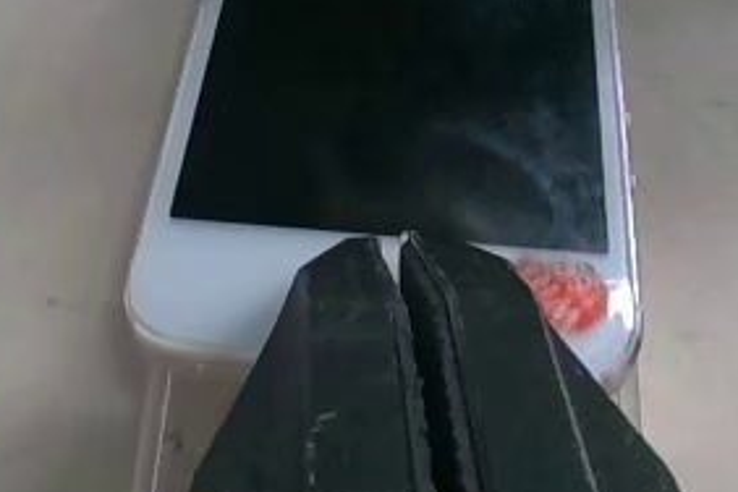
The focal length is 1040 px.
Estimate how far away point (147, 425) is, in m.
0.117
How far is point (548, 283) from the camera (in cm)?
11.2
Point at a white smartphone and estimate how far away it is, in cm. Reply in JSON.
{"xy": [399, 69], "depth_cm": 12.6}
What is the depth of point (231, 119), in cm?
12.3
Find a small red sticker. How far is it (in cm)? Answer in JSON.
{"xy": [569, 291], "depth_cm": 11.1}
